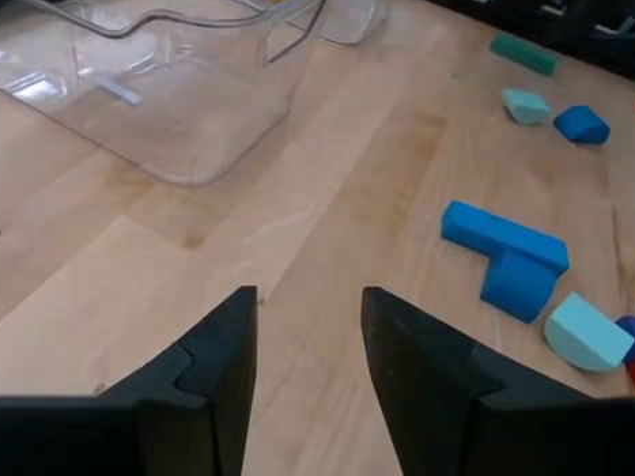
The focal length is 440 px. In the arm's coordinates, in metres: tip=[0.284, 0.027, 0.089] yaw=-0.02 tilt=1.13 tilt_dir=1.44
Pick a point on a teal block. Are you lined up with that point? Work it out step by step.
Teal block: at (586, 339)
Where the gripper would land, going straight down: (237, 445)
Offset right in the image ≈ 0.175 m
Offset up in the image ≈ 0.055 m
Image right, in the arm's axes = (cos(yaw), sin(yaw)) = (cos(-0.02), sin(-0.02)) = (1.000, -0.020)
Image up, in the arm's axes = (-sin(yaw), cos(yaw)) = (0.020, 1.000)
Move = offset right × image right + offset up × image up = 0.175 × (1.000, -0.020) + 0.055 × (0.020, 1.000) = (0.176, 0.052) m
New position = tip + move = (0.284, 0.027) + (0.176, 0.052) = (0.460, 0.079) m
Distance to move = √(0.176² + 0.052²) = 0.184 m
Lined up (within 0.02 m)? 0.184 ≥ 0.02, so no
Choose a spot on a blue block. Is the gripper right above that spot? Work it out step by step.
Blue block: at (475, 229)
Where the gripper would land, going straight down: (237, 445)
Offset right in the image ≈ 0.138 m
Offset up in the image ≈ 0.128 m
Image right, in the arm's axes = (cos(yaw), sin(yaw)) = (cos(-0.02), sin(-0.02)) = (1.000, -0.020)
Image up, in the arm's axes = (-sin(yaw), cos(yaw)) = (0.020, 1.000)
Move = offset right × image right + offset up × image up = 0.138 × (1.000, -0.020) + 0.128 × (0.020, 1.000) = (0.141, 0.125) m
New position = tip + move = (0.284, 0.027) + (0.141, 0.125) = (0.425, 0.152) m
Distance to move = √(0.141² + 0.125²) = 0.188 m
Lined up (within 0.02 m)? 0.188 ≥ 0.02, so no
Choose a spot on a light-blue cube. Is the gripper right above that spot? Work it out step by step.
Light-blue cube: at (526, 104)
Where the gripper would land, going straight down: (237, 445)
Offset right in the image ≈ 0.243 m
Offset up in the image ≈ 0.295 m
Image right, in the arm's axes = (cos(yaw), sin(yaw)) = (cos(-0.02), sin(-0.02)) = (1.000, -0.020)
Image up, in the arm's axes = (-sin(yaw), cos(yaw)) = (0.020, 1.000)
Move = offset right × image right + offset up × image up = 0.243 × (1.000, -0.020) + 0.295 × (0.020, 1.000) = (0.249, 0.290) m
New position = tip + move = (0.284, 0.027) + (0.249, 0.290) = (0.533, 0.317) m
Distance to move = √(0.249² + 0.290²) = 0.382 m
Lined up (within 0.02 m)? 0.382 ≥ 0.02, so no
